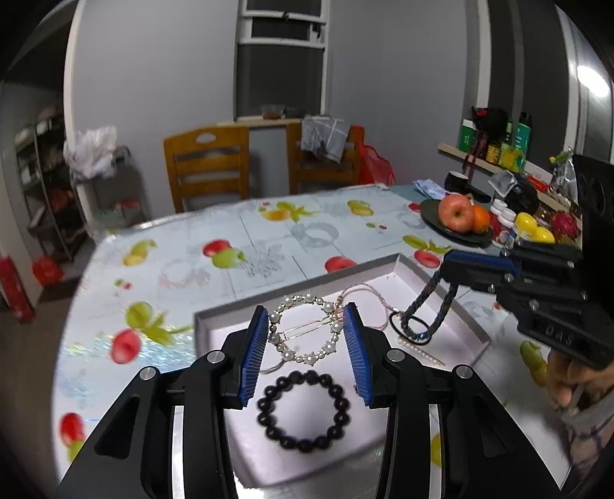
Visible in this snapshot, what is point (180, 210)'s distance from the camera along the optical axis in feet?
3.46

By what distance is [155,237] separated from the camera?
0.41 meters

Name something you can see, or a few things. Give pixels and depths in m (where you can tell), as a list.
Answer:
- black bead bracelet [302,410]
- round pearl hair clip [302,354]
- pearl bar clip [418,351]
- shallow white tray [395,263]: 0.343 m
- apple [457,214]: 0.428 m
- pale cord [368,298]

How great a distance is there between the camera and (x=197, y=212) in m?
0.49

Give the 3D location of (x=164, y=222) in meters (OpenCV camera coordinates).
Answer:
(-0.319, -0.069, 0.456)

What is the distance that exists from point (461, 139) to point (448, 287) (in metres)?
0.89

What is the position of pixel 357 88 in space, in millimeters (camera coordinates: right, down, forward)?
(302, -999, 1156)

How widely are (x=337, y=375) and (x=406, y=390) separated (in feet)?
0.59

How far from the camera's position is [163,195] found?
1.09m

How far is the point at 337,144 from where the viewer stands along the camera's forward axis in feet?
3.65

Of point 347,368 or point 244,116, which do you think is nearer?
point 347,368

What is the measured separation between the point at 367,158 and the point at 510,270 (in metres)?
1.20

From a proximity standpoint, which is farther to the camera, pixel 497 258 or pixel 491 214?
pixel 491 214

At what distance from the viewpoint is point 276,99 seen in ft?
3.66

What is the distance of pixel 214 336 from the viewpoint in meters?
0.25

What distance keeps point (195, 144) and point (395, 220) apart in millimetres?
945

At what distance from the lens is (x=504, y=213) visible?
41.2 centimetres

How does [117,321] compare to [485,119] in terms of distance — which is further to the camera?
[485,119]
